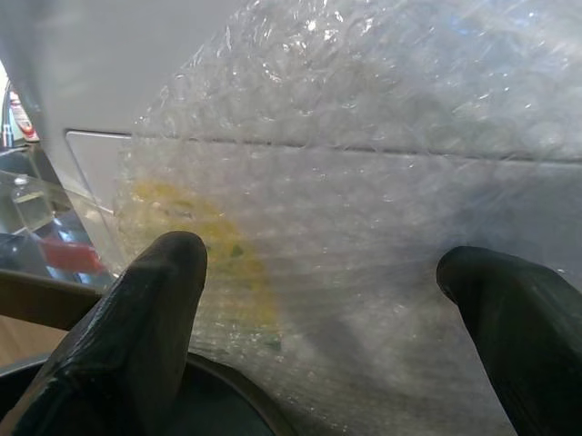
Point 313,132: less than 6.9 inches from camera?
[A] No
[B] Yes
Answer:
B
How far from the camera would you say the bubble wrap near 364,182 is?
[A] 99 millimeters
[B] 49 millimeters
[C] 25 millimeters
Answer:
A
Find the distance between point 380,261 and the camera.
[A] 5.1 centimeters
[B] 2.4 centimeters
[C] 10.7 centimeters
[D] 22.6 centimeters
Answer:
C
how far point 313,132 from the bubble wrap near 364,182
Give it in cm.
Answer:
1.9 centimeters
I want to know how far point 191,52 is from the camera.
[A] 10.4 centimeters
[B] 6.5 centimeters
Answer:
A
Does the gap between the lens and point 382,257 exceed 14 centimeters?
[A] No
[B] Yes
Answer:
A
